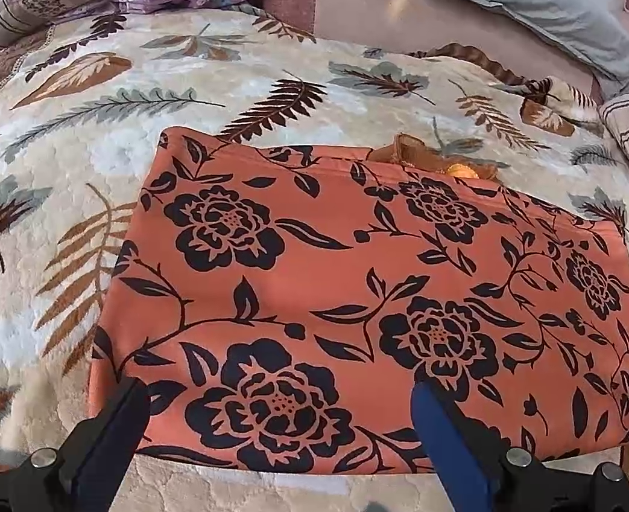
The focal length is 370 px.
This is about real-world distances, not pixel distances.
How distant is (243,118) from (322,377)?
0.28m

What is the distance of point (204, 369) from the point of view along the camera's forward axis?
167 mm

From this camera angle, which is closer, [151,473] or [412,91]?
[151,473]

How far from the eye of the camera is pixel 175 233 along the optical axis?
0.21 metres

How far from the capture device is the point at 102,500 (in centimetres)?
6.3

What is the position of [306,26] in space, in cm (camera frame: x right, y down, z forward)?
(-0.5, -40.1, 55.9)

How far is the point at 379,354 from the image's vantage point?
0.615 feet

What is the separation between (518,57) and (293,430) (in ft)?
2.42

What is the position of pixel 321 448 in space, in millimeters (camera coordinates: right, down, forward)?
(5, 87, 153)

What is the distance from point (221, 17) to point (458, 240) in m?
0.51

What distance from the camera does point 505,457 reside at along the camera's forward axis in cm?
7.0

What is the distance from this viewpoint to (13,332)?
0.557ft

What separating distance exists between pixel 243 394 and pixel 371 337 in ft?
0.24

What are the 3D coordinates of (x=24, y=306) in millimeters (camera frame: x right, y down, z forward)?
(-185, 30, 183)

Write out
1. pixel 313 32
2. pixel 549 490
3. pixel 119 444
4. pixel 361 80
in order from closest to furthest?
1. pixel 549 490
2. pixel 119 444
3. pixel 361 80
4. pixel 313 32

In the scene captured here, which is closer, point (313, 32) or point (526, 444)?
point (526, 444)

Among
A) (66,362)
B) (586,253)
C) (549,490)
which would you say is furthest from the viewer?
(586,253)

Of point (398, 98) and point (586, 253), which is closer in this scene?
point (586, 253)

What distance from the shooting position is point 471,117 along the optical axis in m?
0.46

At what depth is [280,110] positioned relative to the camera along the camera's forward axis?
37.7 cm

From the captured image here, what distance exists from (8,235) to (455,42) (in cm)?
70.6

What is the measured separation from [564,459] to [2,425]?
1.128ft

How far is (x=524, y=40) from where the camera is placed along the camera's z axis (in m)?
0.54
